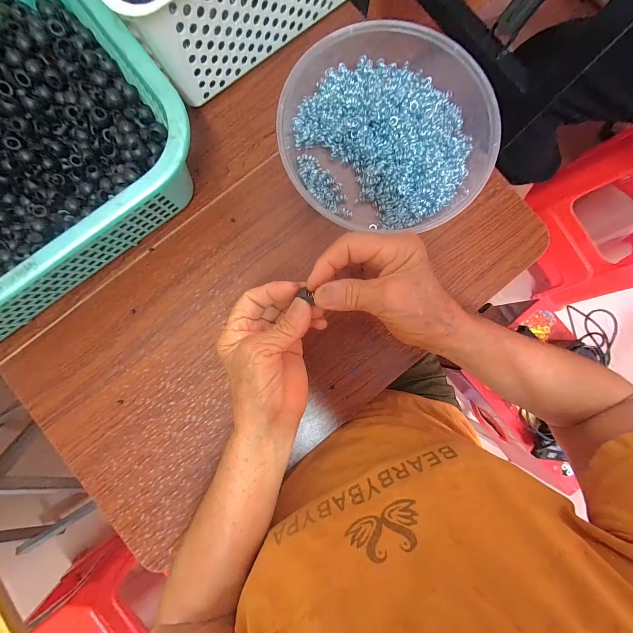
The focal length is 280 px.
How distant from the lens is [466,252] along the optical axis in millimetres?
326

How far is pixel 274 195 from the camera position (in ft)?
1.073

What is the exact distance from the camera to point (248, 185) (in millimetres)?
327

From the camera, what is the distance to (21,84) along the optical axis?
26.5 centimetres

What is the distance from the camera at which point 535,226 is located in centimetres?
32.6

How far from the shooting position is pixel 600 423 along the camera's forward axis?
234 millimetres

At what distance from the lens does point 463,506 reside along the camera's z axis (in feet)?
0.645

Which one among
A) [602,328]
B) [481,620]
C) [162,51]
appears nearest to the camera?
[481,620]

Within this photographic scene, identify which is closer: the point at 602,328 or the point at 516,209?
the point at 516,209

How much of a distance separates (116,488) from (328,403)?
24.1cm

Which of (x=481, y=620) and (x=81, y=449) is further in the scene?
(x=81, y=449)

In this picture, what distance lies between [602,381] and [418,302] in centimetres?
18.9

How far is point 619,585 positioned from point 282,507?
23.4 cm

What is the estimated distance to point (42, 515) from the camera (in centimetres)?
77.9

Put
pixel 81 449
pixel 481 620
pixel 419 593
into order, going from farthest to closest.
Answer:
pixel 81 449, pixel 419 593, pixel 481 620

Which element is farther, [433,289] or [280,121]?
[280,121]

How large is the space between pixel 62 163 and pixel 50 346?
19.3cm

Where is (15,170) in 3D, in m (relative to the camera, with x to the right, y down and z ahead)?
(-0.304, -0.147, 0.285)

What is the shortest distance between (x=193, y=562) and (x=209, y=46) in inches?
18.22

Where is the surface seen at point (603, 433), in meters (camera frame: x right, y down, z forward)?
(0.236, 0.096, 0.232)

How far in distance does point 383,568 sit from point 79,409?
0.327 metres

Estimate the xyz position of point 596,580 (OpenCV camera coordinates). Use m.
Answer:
(0.145, 0.137, 0.146)

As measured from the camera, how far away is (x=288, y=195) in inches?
12.84
